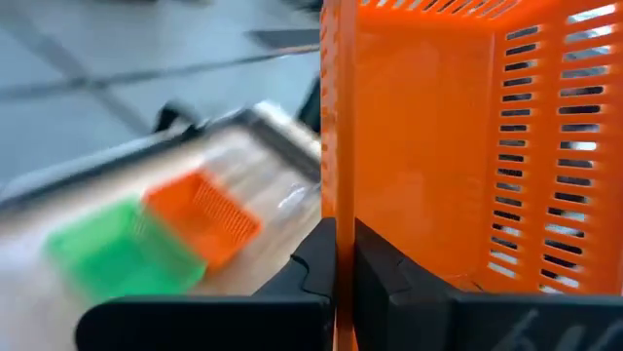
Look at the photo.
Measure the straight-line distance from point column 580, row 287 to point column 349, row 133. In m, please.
0.175m

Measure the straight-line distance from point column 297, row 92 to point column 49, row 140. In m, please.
2.111m

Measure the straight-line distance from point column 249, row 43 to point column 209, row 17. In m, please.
0.588m

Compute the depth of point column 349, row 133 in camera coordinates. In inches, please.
3.3in

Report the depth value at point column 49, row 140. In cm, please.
158.7cm

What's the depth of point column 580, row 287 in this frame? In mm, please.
169mm

